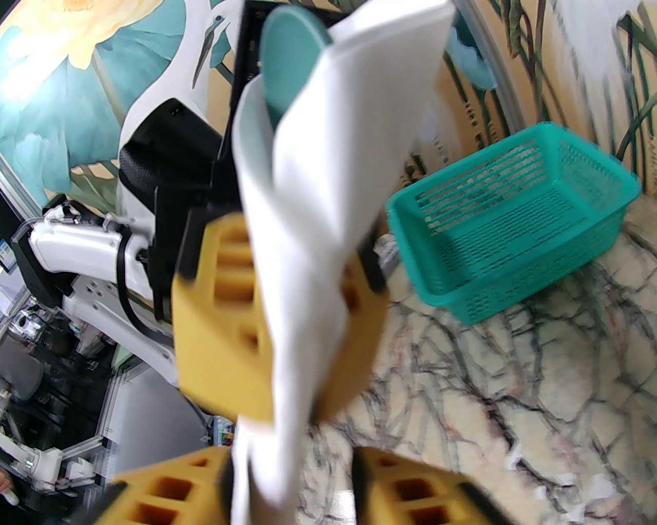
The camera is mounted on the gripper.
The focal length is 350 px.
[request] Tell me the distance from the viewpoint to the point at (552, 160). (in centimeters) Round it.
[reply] Around 44 cm.
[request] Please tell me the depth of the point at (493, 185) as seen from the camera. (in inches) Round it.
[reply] Roughly 19 in.
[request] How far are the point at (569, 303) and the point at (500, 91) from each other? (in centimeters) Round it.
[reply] roughly 52 cm
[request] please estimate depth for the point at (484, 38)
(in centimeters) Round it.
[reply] It's roughly 51 cm from the lens.
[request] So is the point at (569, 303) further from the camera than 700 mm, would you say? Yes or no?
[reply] no
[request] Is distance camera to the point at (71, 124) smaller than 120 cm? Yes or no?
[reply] yes
